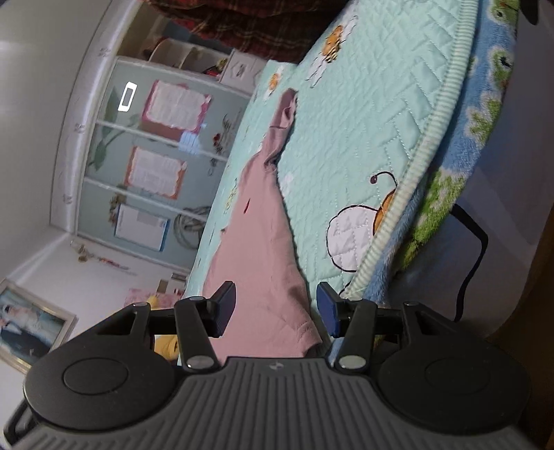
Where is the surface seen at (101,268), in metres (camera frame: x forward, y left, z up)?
(2.233, 1.871, -0.445)

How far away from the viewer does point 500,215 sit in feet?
0.42

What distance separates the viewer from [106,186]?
7.701ft

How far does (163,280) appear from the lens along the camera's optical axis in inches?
100.72

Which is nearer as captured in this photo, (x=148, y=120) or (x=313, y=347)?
(x=313, y=347)

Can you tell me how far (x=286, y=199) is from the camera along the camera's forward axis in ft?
1.16

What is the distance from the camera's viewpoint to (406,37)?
160 millimetres

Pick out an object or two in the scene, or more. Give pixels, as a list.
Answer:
- t-shirt (262, 249)

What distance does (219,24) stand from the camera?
488mm

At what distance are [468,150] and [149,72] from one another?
9.087 ft

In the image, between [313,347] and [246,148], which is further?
[246,148]

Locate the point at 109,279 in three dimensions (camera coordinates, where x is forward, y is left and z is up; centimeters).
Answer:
(214.5, 170.2, -54.1)

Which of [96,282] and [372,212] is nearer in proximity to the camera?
[372,212]

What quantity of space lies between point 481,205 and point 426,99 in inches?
3.12

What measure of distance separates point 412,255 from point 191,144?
259.1 centimetres

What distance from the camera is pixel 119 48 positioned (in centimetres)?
179.0

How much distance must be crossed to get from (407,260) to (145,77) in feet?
9.11

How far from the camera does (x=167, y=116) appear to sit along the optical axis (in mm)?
2232
